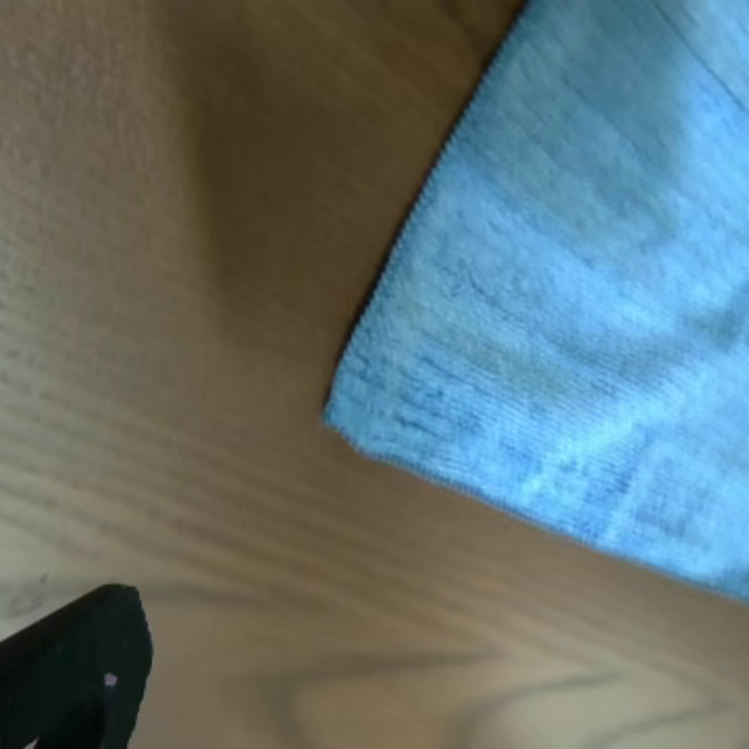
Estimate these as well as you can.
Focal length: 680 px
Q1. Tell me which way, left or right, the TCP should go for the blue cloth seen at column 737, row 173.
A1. right

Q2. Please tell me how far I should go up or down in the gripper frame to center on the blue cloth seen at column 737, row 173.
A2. up by 1.1 inches

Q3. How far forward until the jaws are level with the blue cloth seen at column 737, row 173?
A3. 8.1 inches

